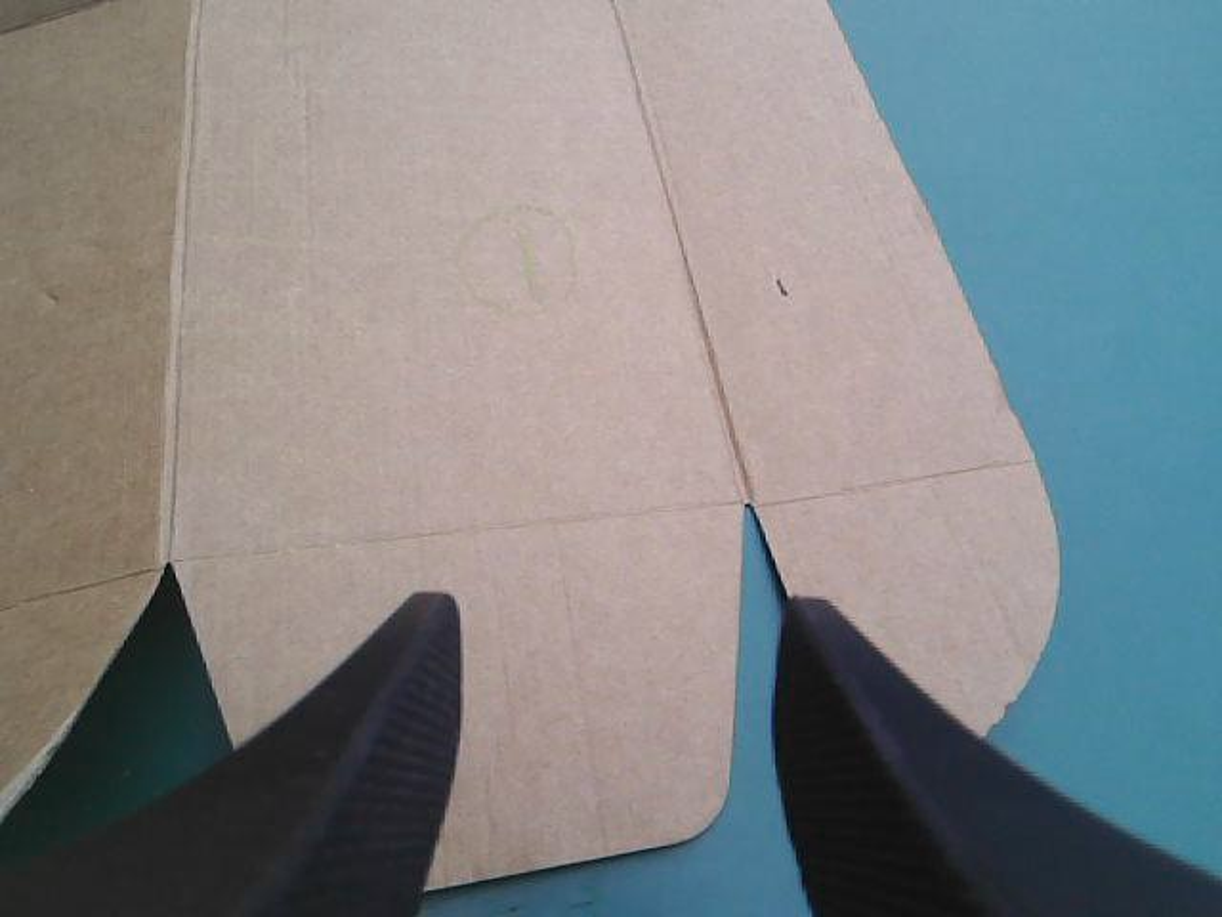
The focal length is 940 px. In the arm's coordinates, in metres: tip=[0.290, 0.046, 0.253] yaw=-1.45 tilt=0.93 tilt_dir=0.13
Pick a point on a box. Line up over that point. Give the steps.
Box: pixel (461, 287)
Going straight down, the gripper lands at: (606, 853)
Gap right in the picture ≈ -0.059 m
Gap up in the picture ≈ 0.189 m
Picture right, in the arm's axes = (cos(yaw), sin(yaw)) = (cos(-1.45), sin(-1.45)) = (0.121, -0.993)
Picture up, in the arm's axes = (-sin(yaw), cos(yaw)) = (0.993, 0.121)
Move = gap right · picture right + gap up · picture up = -0.059 · (0.121, -0.993) + 0.189 · (0.993, 0.121) = (0.181, 0.081) m
Target = tip + move = (0.290, 0.046) + (0.181, 0.081) = (0.471, 0.127) m
Length of the move = √(0.181² + 0.081²) = 0.198 m
Lined up already (within 0.02 m)? 0.198 ≥ 0.02, so no
